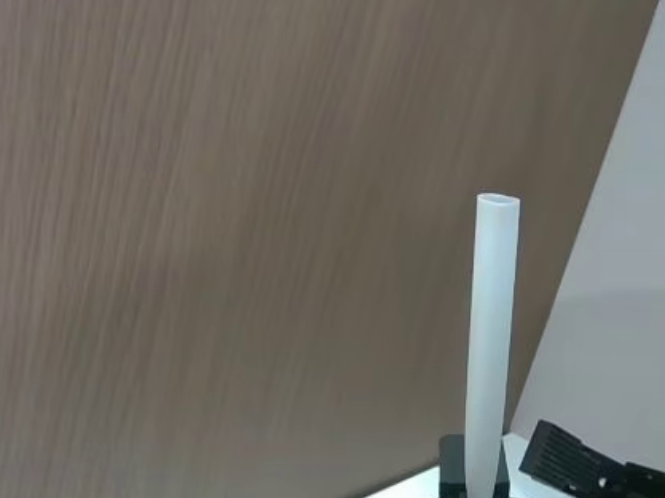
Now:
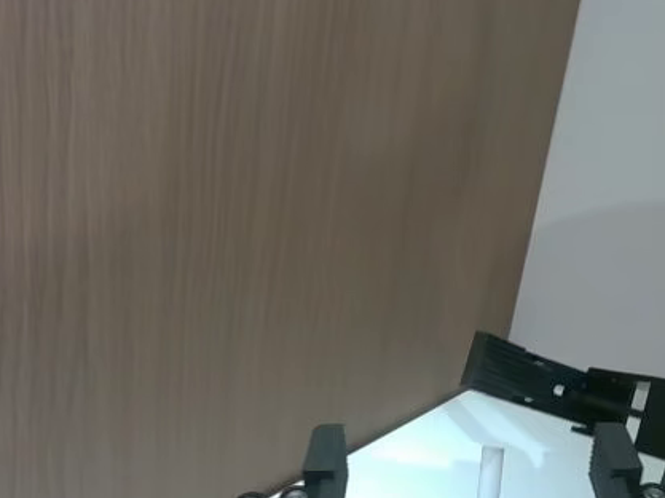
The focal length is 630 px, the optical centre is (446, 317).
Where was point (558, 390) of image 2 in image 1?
[602, 482]
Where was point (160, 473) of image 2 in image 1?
out of view
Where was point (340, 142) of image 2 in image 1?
[397, 208]
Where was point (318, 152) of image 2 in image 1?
[376, 215]
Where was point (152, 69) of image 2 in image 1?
[249, 130]
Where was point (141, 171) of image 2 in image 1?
[223, 219]
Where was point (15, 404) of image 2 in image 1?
[75, 421]
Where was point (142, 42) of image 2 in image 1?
[246, 106]
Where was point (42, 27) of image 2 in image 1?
[167, 89]
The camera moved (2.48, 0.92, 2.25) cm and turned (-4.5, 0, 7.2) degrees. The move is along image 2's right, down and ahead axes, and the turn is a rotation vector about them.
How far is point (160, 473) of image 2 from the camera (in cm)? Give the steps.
In image 1: out of view, so can't triangulate
Estimated depth: about 38.5 cm
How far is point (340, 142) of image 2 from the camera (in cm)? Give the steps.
In image 1: (397, 208)
Lens distortion: small
With the camera's turn undone = (397, 208) rotated by (4.5, 0, -7.2) degrees = (380, 164)
Shift in x = 380 - 340 = 40 px
Pixels from centre = 380 - 446 = -66 px
Depth = (focal length * move right - pixels from centre * move ahead) / shift = (630 * 2.48 - (-66) * 2.25) / 40 = (1562.4 - (-148.5)) / 40 = 1710.9 / 40 = 42.8 cm
